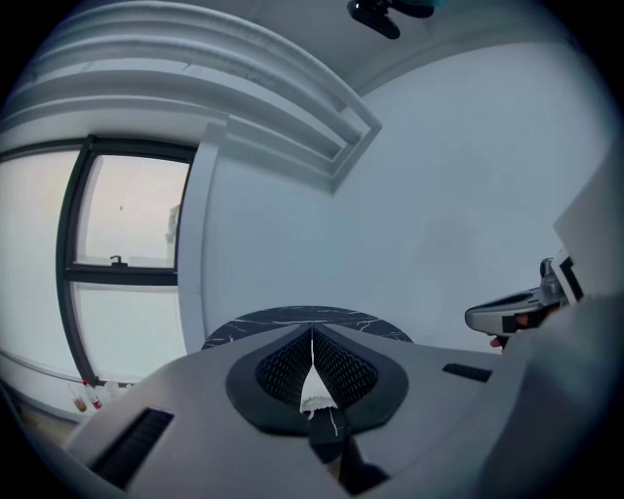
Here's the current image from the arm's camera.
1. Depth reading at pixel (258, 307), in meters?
approximately 0.798 m
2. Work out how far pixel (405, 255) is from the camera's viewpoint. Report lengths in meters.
approximately 0.752 m
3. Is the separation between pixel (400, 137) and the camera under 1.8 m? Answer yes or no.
yes
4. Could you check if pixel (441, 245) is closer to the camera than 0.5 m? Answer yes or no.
no
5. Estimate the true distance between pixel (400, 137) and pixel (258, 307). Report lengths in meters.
approximately 1.400 m
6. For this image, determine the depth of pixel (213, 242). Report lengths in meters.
approximately 0.661 m
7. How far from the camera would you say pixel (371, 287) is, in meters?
approximately 0.910 m
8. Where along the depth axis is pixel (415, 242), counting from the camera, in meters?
approximately 0.704 m
